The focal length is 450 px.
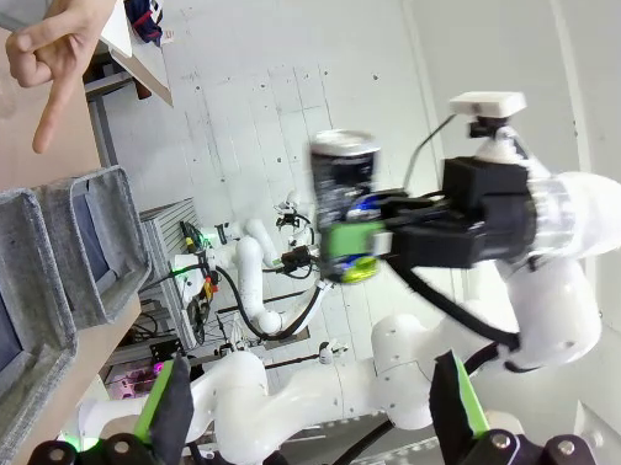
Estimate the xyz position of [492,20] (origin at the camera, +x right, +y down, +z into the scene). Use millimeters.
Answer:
(1067, -1240, 2257)

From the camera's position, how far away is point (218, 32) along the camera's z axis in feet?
10.719

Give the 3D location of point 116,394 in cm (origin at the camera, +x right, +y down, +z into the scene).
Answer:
(-116.7, 97.6, 239.5)

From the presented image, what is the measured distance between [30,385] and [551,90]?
93.77 inches

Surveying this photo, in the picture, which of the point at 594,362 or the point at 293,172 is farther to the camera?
the point at 293,172

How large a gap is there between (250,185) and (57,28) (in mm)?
3220

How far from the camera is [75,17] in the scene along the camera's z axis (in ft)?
1.047

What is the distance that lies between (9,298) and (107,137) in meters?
3.207

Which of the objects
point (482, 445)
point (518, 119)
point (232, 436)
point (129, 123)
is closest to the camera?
point (482, 445)

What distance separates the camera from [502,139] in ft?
1.163

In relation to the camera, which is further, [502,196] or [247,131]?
[247,131]

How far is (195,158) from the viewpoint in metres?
3.413

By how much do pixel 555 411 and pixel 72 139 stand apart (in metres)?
3.084

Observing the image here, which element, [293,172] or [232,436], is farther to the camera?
[293,172]

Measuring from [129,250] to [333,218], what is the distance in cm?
65.6

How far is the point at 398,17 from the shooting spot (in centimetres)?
340.7

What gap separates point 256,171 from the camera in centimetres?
350.0

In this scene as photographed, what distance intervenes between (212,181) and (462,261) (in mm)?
3300

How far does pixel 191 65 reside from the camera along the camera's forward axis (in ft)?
10.786

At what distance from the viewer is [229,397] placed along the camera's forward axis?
0.782 metres

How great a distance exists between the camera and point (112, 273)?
82.3 centimetres

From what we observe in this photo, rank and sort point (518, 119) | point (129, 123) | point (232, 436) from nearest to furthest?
point (232, 436)
point (518, 119)
point (129, 123)

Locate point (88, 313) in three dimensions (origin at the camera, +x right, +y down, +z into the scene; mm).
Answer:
(-323, 116, 587)
